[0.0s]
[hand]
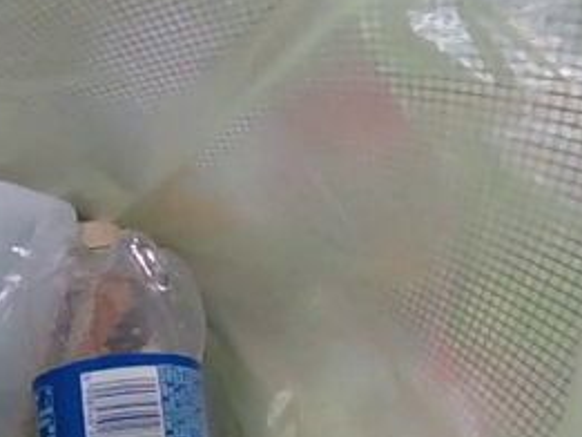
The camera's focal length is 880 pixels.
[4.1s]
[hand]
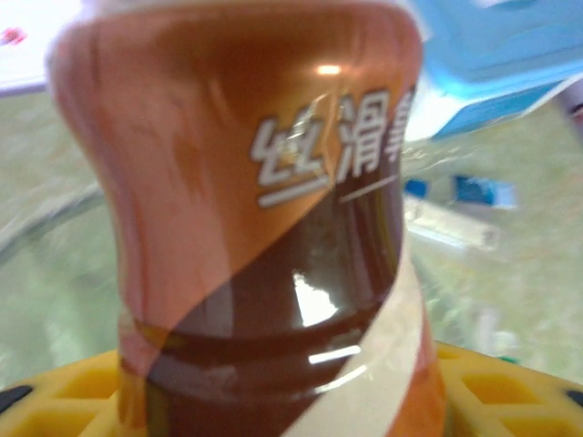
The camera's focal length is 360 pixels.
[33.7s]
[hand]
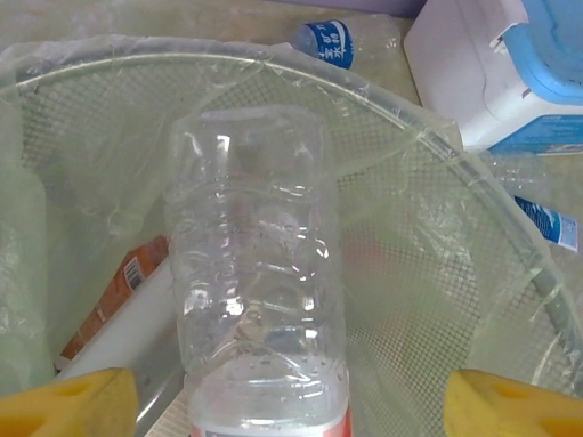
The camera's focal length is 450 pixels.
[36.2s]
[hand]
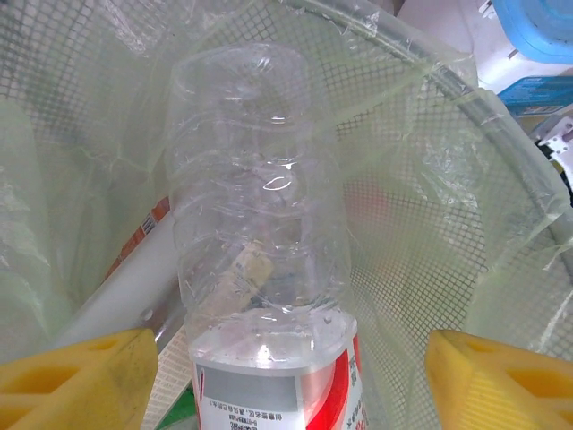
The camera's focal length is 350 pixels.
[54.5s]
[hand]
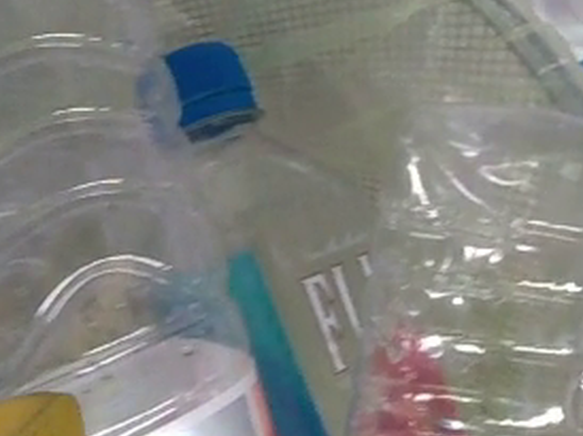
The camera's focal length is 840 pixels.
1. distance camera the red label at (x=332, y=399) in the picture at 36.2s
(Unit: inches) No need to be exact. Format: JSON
{"answer_in": 5}
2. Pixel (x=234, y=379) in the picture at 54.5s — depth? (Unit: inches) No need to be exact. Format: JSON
{"answer_in": 7}
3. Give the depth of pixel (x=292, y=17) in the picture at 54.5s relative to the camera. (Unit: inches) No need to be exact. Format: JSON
{"answer_in": 9}
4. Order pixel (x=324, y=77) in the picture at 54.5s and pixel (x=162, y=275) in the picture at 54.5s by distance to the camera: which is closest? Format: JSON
{"answer": "pixel (x=162, y=275) in the picture at 54.5s"}
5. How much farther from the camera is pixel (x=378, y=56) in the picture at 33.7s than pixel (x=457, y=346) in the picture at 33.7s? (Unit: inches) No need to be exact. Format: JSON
{"answer_in": 15}
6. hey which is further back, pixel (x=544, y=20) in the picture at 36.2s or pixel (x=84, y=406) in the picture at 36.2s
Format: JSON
{"answer": "pixel (x=544, y=20) in the picture at 36.2s"}
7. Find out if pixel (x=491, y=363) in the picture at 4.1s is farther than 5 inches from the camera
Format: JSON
{"answer": false}
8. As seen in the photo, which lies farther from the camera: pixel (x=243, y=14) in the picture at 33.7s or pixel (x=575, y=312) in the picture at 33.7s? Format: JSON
{"answer": "pixel (x=243, y=14) in the picture at 33.7s"}
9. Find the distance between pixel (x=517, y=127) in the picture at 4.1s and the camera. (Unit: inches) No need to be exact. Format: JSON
{"answer_in": 24}
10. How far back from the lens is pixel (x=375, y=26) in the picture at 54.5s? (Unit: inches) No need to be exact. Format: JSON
{"answer_in": 8}
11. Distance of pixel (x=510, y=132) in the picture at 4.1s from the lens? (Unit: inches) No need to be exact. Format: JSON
{"answer_in": 24}
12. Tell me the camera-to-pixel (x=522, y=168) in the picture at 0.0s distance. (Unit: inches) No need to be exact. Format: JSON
{"answer_in": 8}
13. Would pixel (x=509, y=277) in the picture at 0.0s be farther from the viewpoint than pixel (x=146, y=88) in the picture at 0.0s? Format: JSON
{"answer": false}
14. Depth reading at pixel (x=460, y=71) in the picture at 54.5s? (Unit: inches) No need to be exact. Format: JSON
{"answer_in": 8}
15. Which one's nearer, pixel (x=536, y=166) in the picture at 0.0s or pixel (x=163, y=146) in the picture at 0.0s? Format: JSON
{"answer": "pixel (x=536, y=166) in the picture at 0.0s"}
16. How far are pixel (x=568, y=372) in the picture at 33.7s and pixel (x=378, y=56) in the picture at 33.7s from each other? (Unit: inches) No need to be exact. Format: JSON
{"answer_in": 20}
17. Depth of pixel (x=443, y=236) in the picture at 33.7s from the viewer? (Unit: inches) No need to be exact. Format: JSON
{"answer_in": 8}
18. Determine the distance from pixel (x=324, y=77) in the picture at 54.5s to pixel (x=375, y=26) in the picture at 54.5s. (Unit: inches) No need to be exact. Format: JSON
{"answer_in": 1}
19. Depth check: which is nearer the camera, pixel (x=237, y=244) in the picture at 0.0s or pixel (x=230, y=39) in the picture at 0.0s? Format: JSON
{"answer": "pixel (x=230, y=39) in the picture at 0.0s"}
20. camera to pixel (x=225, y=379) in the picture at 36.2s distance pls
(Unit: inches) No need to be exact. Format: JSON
{"answer_in": 5}
